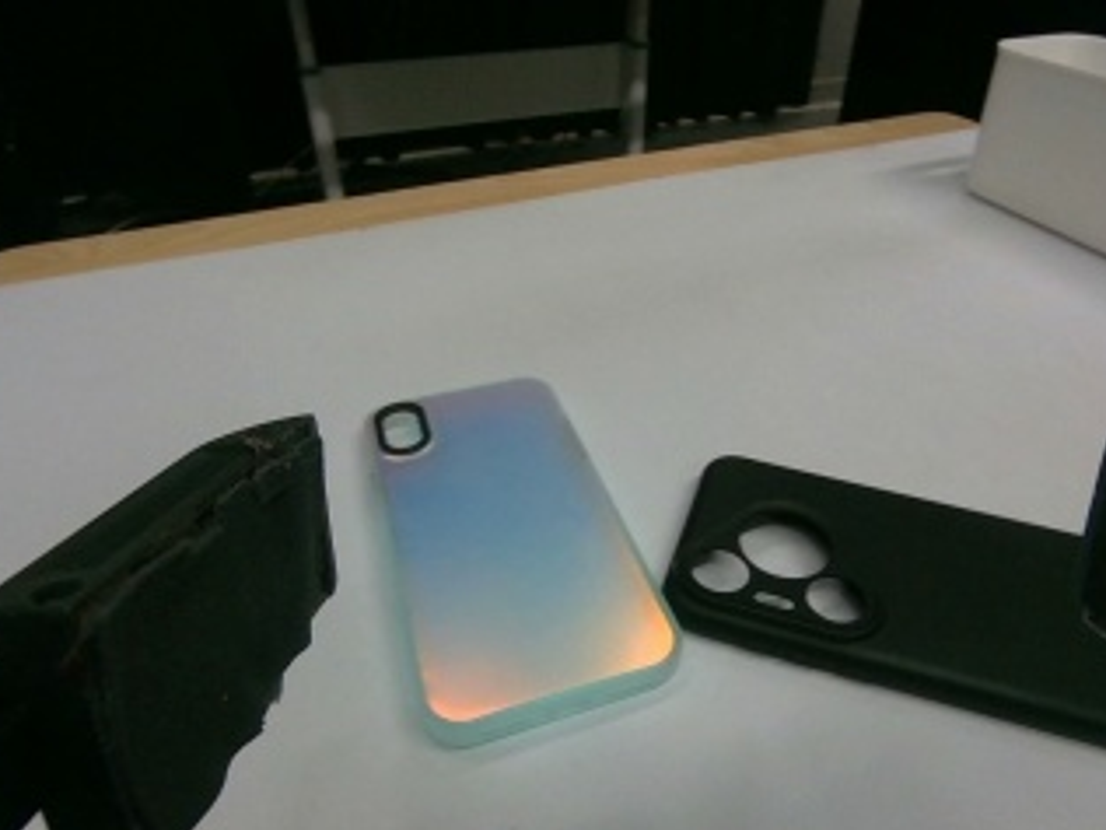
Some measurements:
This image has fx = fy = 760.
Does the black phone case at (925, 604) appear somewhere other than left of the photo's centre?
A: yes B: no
A
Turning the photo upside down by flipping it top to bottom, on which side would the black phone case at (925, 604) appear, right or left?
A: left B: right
B
